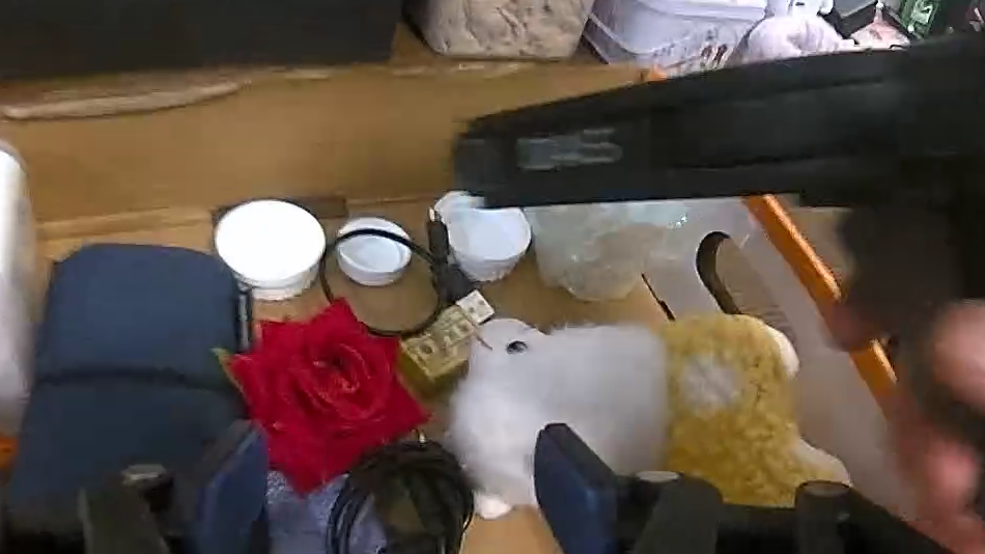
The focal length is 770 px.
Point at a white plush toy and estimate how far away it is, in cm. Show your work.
Location: (599, 381)
Edges: (450, 418), (668, 418)
Size in pixels = 668 - 450 = 218 px
Real size ≈ 6.7 cm
Distance from the camera = focal length * real size / size in pixels = 770 * 6.7 / 218 = 23.7 cm
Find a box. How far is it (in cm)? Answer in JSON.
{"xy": [128, 157], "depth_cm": 27.5}
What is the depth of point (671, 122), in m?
0.12
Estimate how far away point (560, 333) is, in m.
0.24
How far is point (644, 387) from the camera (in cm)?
22.6
